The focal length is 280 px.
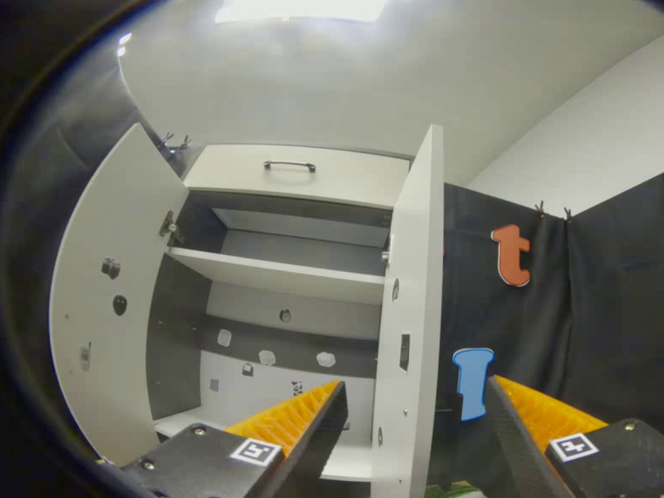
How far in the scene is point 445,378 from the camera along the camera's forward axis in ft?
2.158

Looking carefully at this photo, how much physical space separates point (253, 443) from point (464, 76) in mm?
2032

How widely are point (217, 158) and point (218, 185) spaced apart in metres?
0.097

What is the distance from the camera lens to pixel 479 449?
546 millimetres

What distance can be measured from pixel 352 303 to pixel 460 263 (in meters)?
0.388

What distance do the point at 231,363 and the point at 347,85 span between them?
1920 mm

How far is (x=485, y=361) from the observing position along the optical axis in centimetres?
66.8

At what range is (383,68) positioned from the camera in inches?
56.02

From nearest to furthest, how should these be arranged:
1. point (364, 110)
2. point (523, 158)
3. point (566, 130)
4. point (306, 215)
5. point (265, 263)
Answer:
1. point (265, 263)
2. point (306, 215)
3. point (566, 130)
4. point (523, 158)
5. point (364, 110)

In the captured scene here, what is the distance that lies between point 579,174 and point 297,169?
1.351 meters

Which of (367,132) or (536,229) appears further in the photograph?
(367,132)

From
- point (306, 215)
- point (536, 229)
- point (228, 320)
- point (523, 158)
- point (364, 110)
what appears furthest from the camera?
point (364, 110)

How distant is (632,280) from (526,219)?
0.527 metres

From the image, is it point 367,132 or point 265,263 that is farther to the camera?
point 367,132

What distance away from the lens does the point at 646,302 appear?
1.251 feet

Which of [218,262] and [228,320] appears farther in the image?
[228,320]

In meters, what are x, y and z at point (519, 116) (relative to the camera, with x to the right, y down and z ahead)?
(1.270, -1.186, 1.450)

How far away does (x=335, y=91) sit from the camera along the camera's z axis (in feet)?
5.510

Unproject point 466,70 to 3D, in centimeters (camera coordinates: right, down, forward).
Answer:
(73.4, -136.3, 126.4)

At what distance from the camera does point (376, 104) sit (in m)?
1.753

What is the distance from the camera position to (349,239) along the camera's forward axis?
68.0 centimetres

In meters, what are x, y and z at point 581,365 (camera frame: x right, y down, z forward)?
(0.798, 0.446, 0.536)

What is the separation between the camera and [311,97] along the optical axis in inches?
69.06
